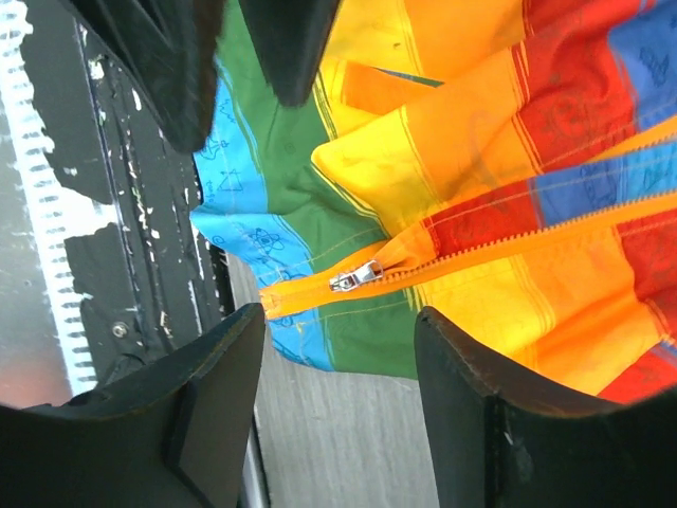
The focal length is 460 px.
Query: Still short of the silver zipper slider at <346, 280> after the jaws advance 10 centimetres straight ahead? Answer yes or no.
Result: No.
